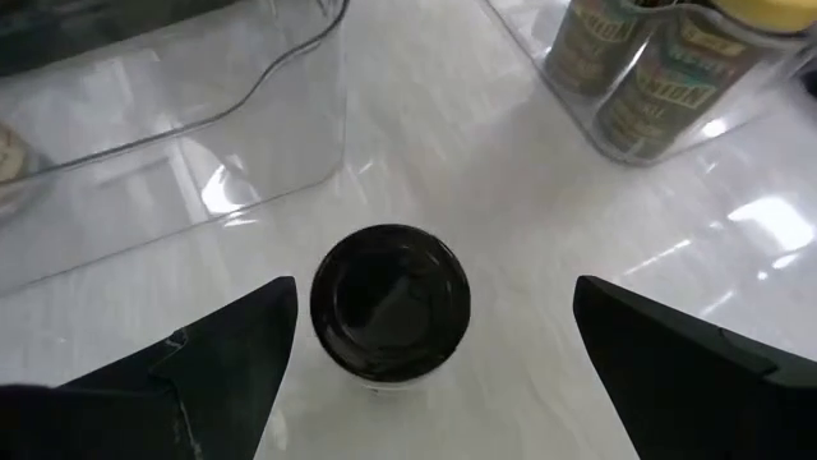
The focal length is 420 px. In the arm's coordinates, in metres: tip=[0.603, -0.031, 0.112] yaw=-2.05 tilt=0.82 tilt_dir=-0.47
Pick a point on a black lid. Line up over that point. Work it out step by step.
Black lid: at (389, 307)
Where the gripper would land: (444, 307)
Gap right in the image ≈ -0.016 m
Gap up in the image ≈ 0.000 m
Image right, in the arm's axes = (cos(yaw), sin(yaw)) = (cos(-2.05), sin(-2.05)) = (-0.461, -0.887)
Image up, in the arm's axes = (-sin(yaw), cos(yaw)) = (0.887, -0.461)
Move = gap right * image right + gap up * image up = -0.016 * (-0.461, -0.887) + 0.000 * (0.887, -0.461) = (0.007, 0.014) m
Target = tip + move = (0.603, -0.031) + (0.007, 0.014) = (0.610, -0.017) m
Distance to move = sqrt(0.007^2 + 0.014^2) = 0.016 m
Lined up already (within 0.02 m)? 0.016 < 0.02, so yes
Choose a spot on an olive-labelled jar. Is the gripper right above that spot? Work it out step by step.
Olive-labelled jar: at (600, 37)
Where the gripper would land: (444, 307)
Gap right in the image ≈ 0.095 m
Gap up in the image ≈ 0.166 m
Image right, in the arm's axes = (cos(yaw), sin(yaw)) = (cos(-2.05), sin(-2.05)) = (-0.461, -0.887)
Image up, in the arm's axes = (-sin(yaw), cos(yaw)) = (0.887, -0.461)
Move = gap right * image right + gap up * image up = 0.095 * (-0.461, -0.887) + 0.166 * (0.887, -0.461) = (0.103, -0.161) m
Target = tip + move = (0.603, -0.031) + (0.103, -0.161) = (0.706, -0.192) m
Distance to move = sqrt(0.103^2 + (-0.161)^2) = 0.191 m
Lined up (within 0.02 m)? 0.191 >= 0.02, so no
